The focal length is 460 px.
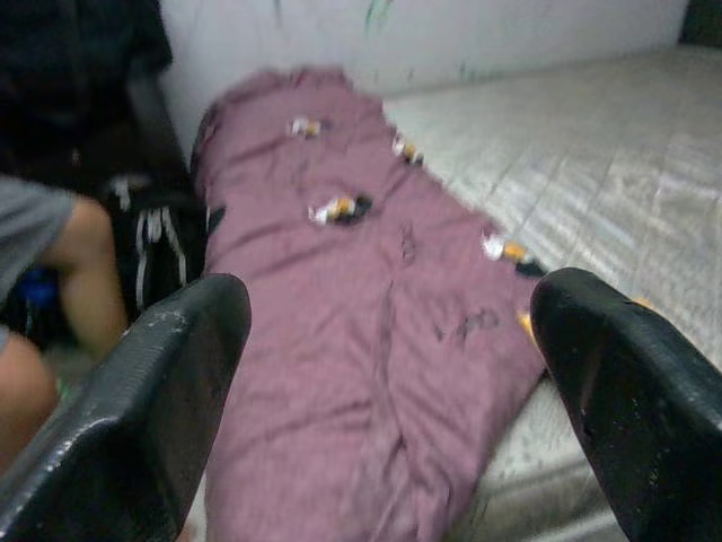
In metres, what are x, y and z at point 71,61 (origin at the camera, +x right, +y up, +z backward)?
(-0.593, 0.424, -0.935)

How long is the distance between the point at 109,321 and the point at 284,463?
65.2 centimetres

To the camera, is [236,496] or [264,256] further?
[264,256]

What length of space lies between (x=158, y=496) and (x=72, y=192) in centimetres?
125.3

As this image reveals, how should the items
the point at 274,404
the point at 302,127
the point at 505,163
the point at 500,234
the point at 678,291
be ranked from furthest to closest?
the point at 302,127, the point at 505,163, the point at 500,234, the point at 678,291, the point at 274,404

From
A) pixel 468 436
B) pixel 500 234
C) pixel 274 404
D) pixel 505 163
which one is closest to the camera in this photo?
pixel 468 436

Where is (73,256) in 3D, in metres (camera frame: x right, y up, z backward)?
(-0.542, 0.025, -0.861)

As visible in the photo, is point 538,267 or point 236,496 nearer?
point 236,496

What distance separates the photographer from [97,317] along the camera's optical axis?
2.986ft

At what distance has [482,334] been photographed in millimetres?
510

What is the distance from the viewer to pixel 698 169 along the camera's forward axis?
2.954 feet

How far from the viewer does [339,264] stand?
0.723 meters

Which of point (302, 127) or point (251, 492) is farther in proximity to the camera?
point (302, 127)

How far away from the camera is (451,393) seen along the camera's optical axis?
1.448ft

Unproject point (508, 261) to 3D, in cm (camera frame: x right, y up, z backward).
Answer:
(21.4, 1.3, -68.5)

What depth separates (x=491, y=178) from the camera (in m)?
0.964

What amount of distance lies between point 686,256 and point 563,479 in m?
0.439

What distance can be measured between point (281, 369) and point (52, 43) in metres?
0.847

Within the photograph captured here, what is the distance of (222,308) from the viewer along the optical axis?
8.8 centimetres

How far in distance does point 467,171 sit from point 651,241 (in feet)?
1.322

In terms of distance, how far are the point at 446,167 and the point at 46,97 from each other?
855 millimetres

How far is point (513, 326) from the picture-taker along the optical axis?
1.745ft

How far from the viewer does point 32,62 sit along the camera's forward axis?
917 millimetres
